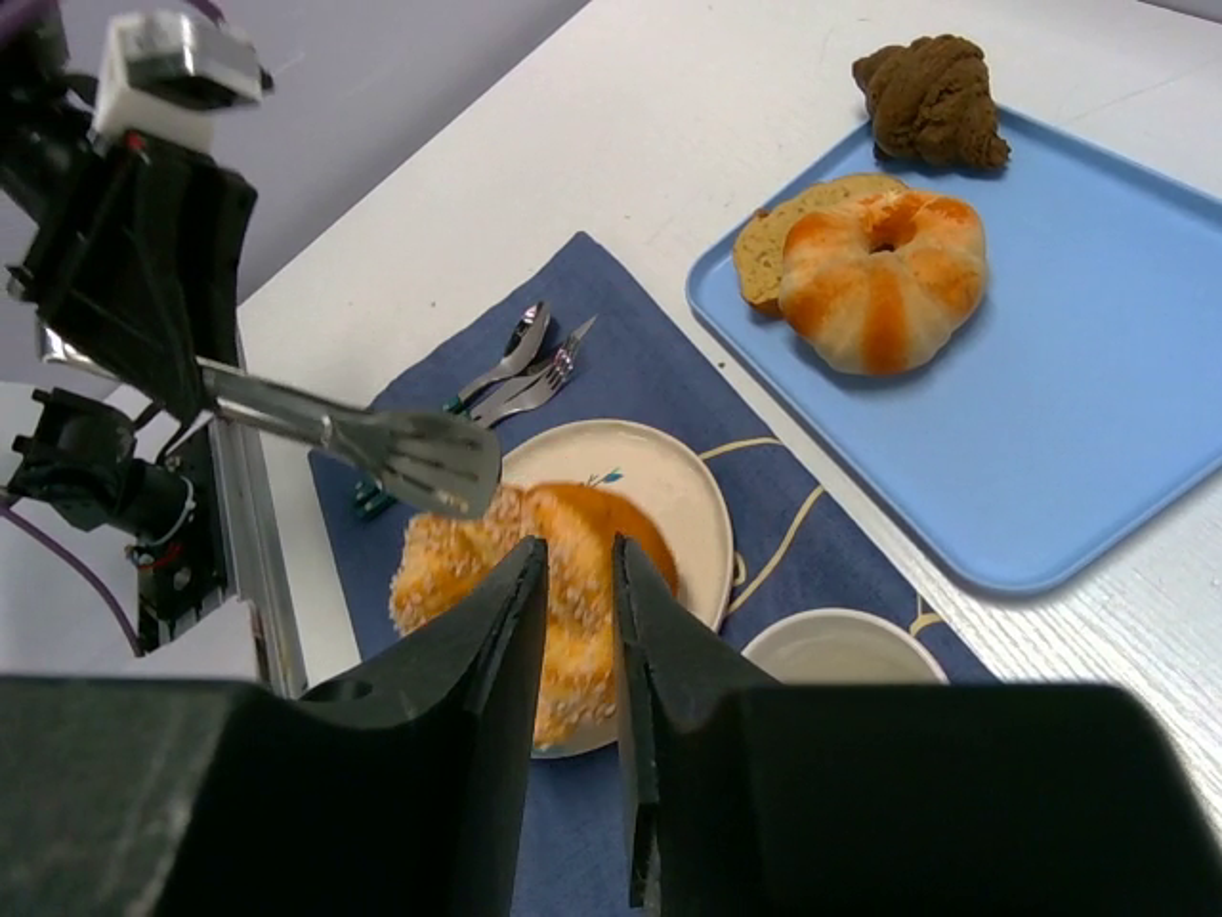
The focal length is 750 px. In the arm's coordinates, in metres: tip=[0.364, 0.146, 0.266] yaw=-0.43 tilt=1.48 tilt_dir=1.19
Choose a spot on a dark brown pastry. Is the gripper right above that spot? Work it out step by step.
Dark brown pastry: at (930, 106)
Where the gripper would land: (831, 776)
Offset right in the picture ≈ 0.125 m
Offset up in the picture ≈ 0.353 m
Picture right, in the arm's axes = (cos(yaw), sin(yaw)) = (cos(-0.43), sin(-0.43)) = (0.909, -0.417)
Picture up, in the arm's axes = (-sin(yaw), cos(yaw)) = (0.417, 0.909)
Move = offset right × picture right + offset up × picture up = 0.125 × (0.909, -0.417) + 0.353 × (0.417, 0.909) = (0.261, 0.269) m
New position = tip + move = (0.364, 0.146) + (0.261, 0.269) = (0.625, 0.415) m
Distance to move = √(0.261² + 0.269²) = 0.375 m
Lined up (within 0.02 m)? 0.375 ≥ 0.02, so no
